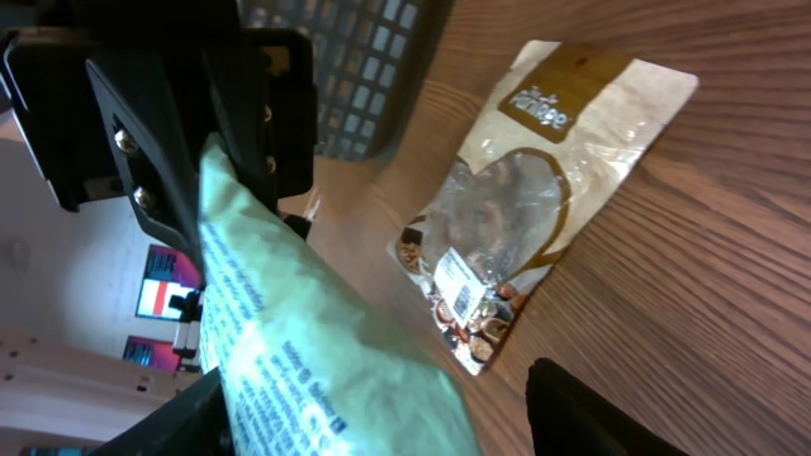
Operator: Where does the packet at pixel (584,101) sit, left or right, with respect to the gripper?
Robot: right
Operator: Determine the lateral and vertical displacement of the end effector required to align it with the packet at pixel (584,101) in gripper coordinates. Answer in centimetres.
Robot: 11.1 right, 3.6 up
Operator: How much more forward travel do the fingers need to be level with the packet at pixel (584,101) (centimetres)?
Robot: 18.8
